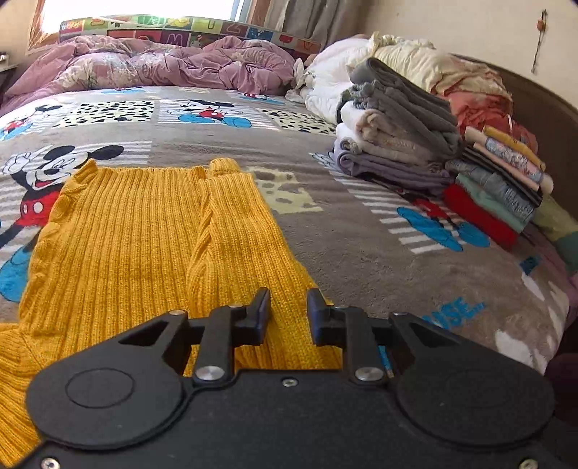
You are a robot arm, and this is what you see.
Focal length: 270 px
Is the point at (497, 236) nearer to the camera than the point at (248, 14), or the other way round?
The point at (497, 236).
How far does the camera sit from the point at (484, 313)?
Roughly 24.4cm.
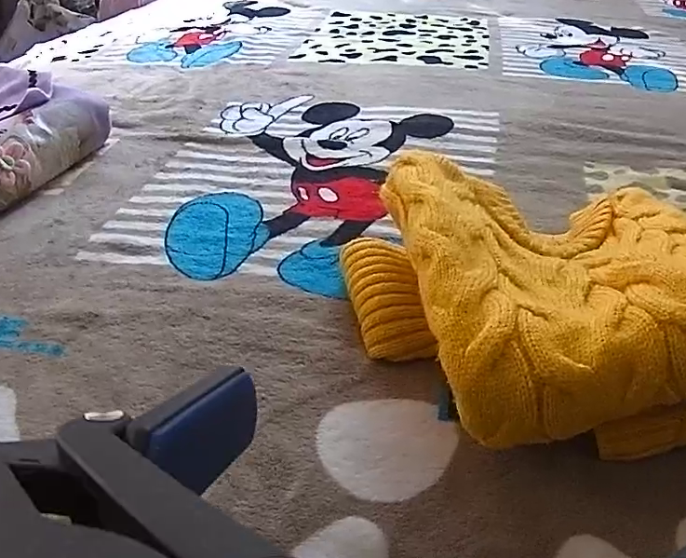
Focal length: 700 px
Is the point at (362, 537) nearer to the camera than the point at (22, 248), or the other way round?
The point at (362, 537).
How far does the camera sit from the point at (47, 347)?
Roughly 41.2cm.
